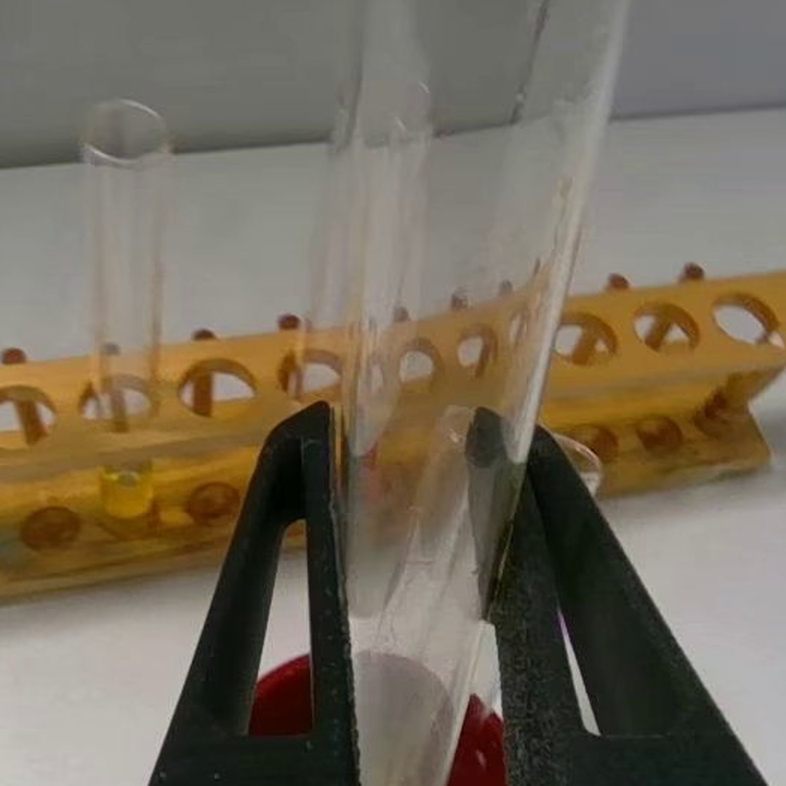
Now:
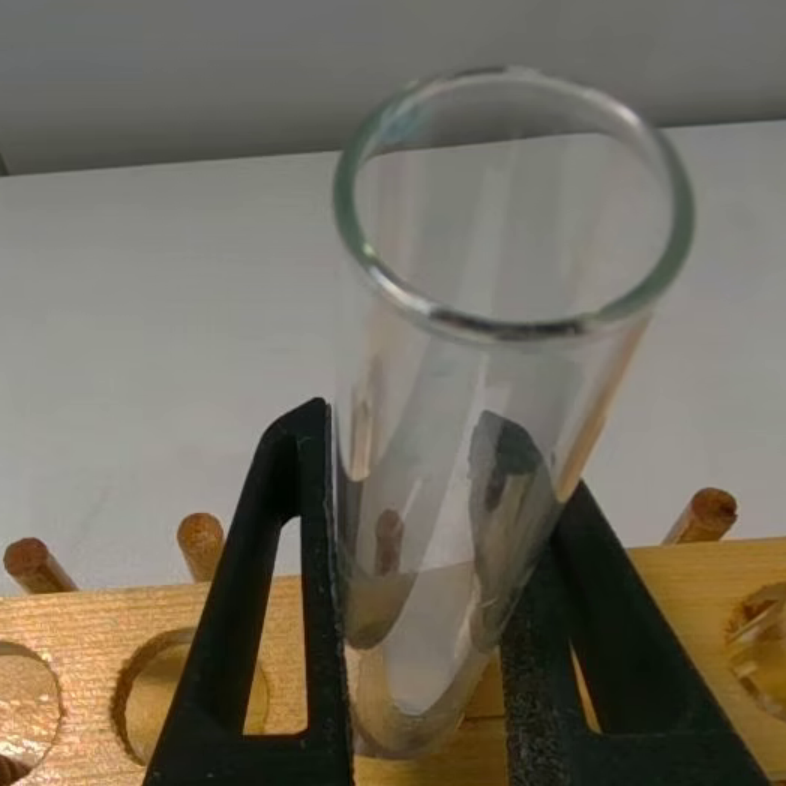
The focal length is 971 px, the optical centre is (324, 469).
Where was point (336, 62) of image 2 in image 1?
out of view
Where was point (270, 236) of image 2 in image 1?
out of view
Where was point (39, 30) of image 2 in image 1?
out of view
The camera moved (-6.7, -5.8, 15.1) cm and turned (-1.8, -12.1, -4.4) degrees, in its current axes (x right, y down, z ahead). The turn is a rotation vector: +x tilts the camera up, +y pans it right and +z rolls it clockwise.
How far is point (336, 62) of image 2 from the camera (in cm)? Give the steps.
Same point in image 1: out of view, so can't triangulate
Depth ≈ 29.7 cm
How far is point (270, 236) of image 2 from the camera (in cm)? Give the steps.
Same point in image 1: out of view, so can't triangulate
Depth ≈ 30.1 cm
